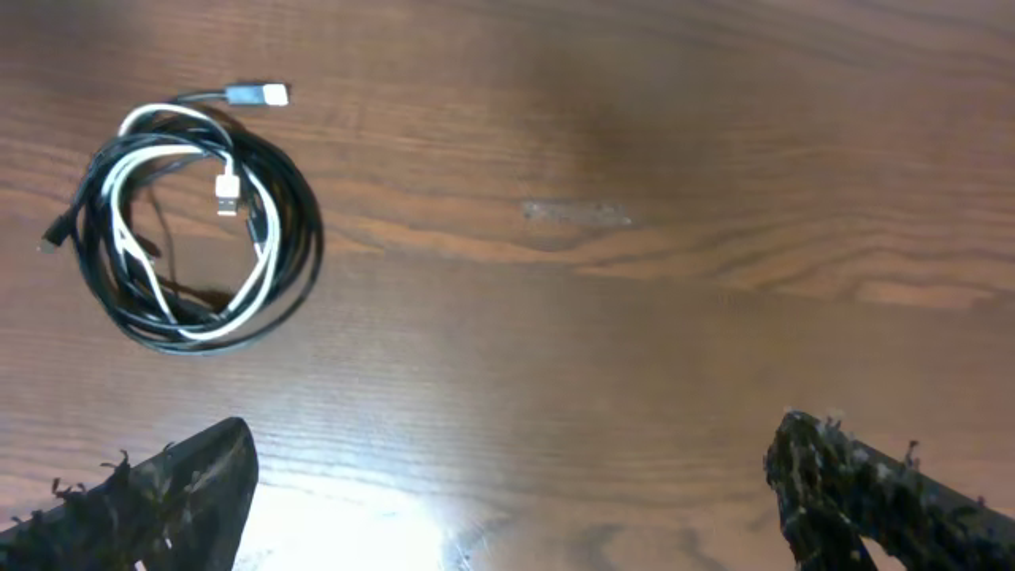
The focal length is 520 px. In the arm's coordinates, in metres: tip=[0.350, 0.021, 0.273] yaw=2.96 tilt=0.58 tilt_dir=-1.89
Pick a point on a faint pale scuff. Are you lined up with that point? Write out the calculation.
Faint pale scuff: at (579, 213)
Spot straight below the gripper: (469, 388)
Offset right in the picture ≈ 0.081 m
Offset up in the picture ≈ 0.131 m
Picture right, in the arm's axes = (cos(yaw), sin(yaw)) = (cos(2.96), sin(2.96)) = (-0.984, 0.181)
Picture up, in the arm's axes = (-sin(yaw), cos(yaw)) = (-0.181, -0.984)
Move = offset right * picture right + offset up * picture up = 0.081 * (-0.984, 0.181) + 0.131 * (-0.181, -0.984) = (-0.103, -0.114) m
New position = tip + move = (0.350, 0.021) + (-0.103, -0.114) = (0.247, -0.093) m
Distance to move = sqrt((-0.103)^2 + (-0.114)^2) = 0.154 m
Lined up (within 0.02 m)? 0.154 >= 0.02, so no
